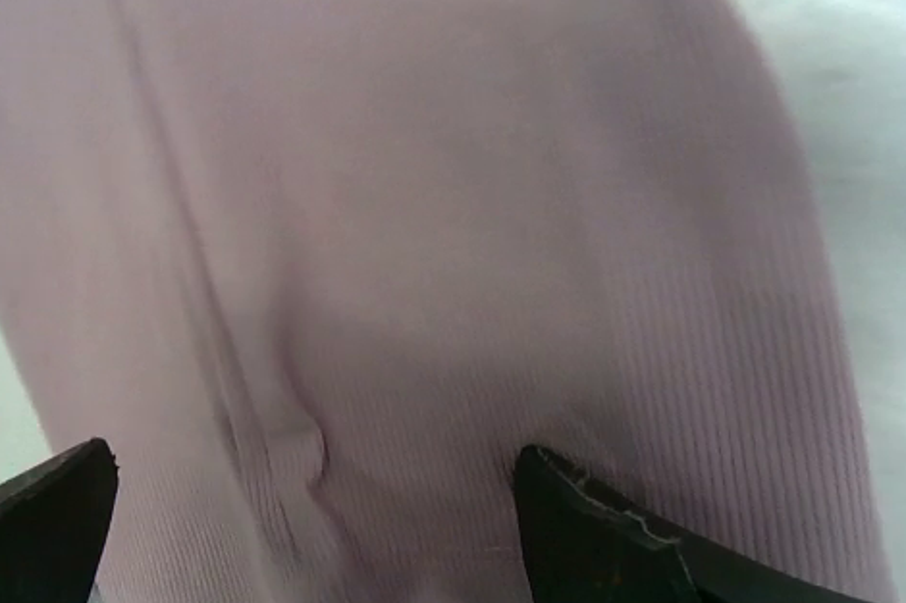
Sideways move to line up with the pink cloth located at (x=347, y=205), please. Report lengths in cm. Right 0.6 cm
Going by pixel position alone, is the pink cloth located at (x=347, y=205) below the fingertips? No
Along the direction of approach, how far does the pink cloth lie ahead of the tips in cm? 4.1 cm
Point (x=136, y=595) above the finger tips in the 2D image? No
